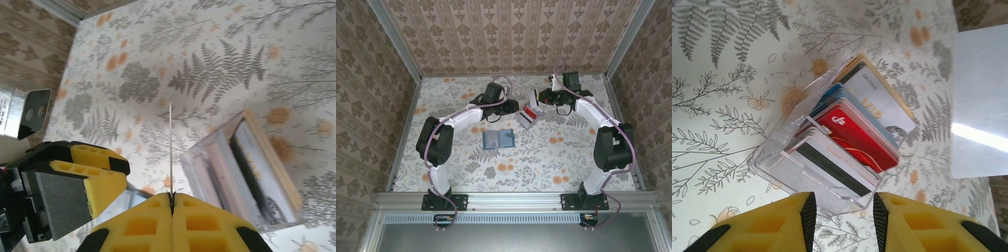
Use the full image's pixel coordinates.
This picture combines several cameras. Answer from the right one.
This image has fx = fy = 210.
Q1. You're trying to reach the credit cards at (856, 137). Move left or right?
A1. The answer is right.

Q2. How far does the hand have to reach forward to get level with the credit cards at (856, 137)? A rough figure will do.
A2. Approx. 8 cm.

